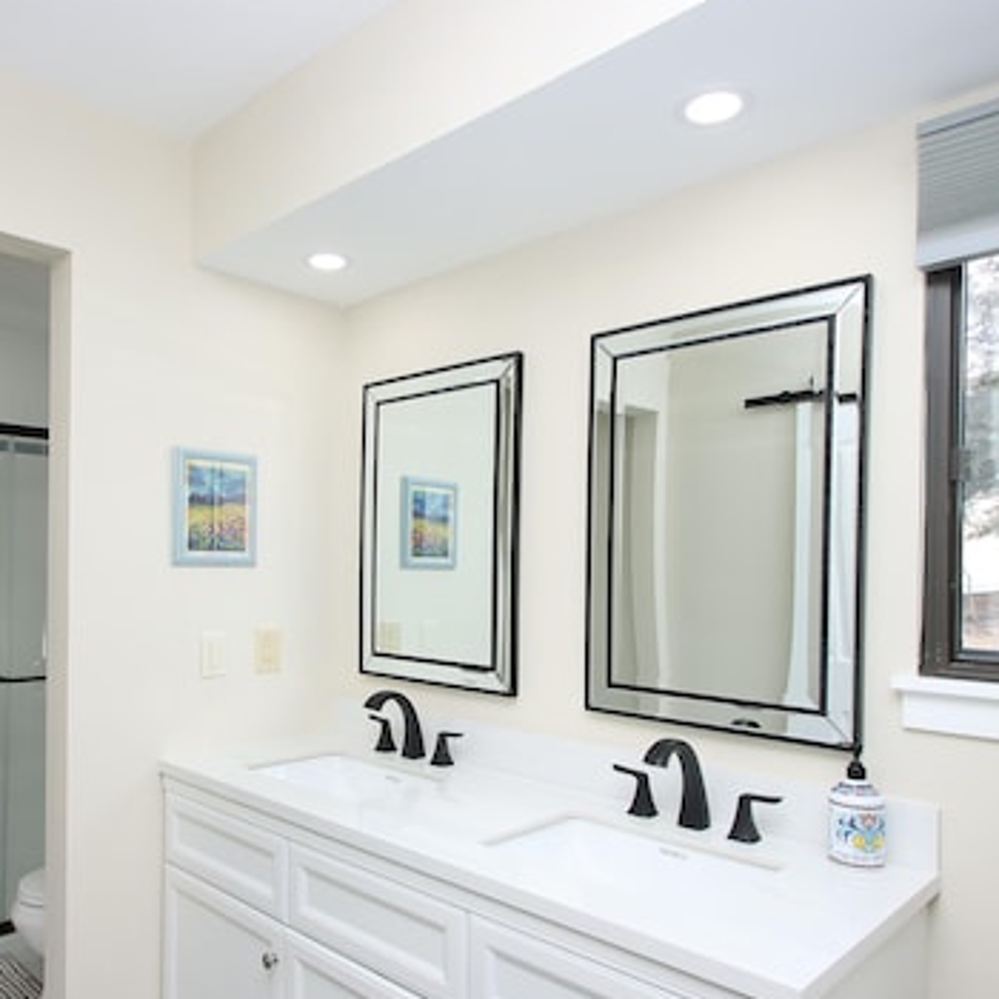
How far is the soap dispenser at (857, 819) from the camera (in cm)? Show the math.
Edge pixels: (859, 758), (857, 868)
Physical span ≈ 19.4 cm
Span in the image = √((859 − 857)² + (868 − 758)²) = 110 px
Focal length ≈ 850 px
Distance from the camera = focal length × physical span ÷ span in the image = 850 × 19.4 ÷ 110 = 149.9 cm
